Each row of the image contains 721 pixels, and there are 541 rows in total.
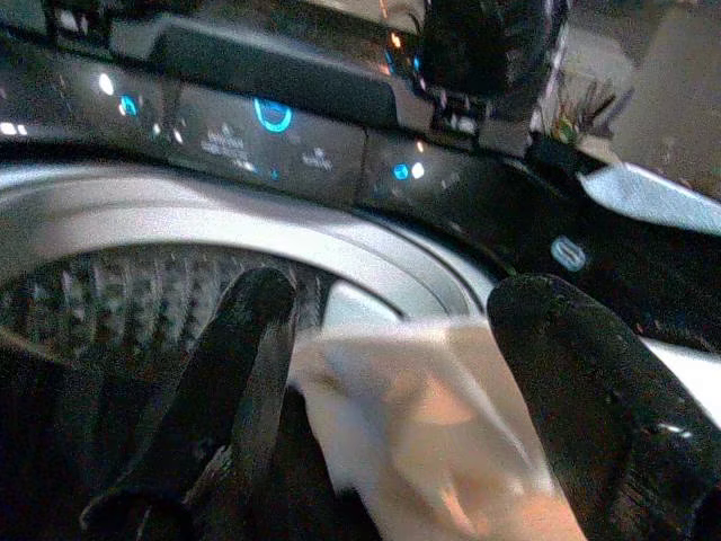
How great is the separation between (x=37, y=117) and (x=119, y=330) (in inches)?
8.79

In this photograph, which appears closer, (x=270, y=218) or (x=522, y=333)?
(x=522, y=333)

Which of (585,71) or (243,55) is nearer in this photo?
(243,55)

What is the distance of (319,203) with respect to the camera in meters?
0.455

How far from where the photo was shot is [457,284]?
44.3cm

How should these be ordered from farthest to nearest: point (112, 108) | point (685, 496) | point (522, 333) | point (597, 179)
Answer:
point (112, 108), point (597, 179), point (522, 333), point (685, 496)

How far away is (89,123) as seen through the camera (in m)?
0.396

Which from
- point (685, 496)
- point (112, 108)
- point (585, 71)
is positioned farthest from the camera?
point (585, 71)

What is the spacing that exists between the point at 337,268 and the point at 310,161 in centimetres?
12.1

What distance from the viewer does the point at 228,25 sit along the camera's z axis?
0.373 metres

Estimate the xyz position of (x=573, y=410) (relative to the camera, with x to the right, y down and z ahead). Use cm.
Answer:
(3.4, 2.3, 7.2)

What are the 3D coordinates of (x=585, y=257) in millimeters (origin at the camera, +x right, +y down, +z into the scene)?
(141, -5, 285)

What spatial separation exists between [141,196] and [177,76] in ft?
0.405

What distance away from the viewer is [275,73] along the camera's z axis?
39.2cm

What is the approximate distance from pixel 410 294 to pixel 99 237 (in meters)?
0.317

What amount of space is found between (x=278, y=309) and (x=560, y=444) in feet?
0.179

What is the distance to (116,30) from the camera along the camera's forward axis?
37.0cm

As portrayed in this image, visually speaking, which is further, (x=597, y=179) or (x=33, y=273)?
(x=33, y=273)

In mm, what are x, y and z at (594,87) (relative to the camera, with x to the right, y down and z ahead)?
(548, -416, 1062)

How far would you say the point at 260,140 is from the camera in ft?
1.375

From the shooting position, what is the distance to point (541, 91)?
0.402 m

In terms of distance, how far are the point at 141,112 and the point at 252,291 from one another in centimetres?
38.6

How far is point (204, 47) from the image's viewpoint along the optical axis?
1.244ft
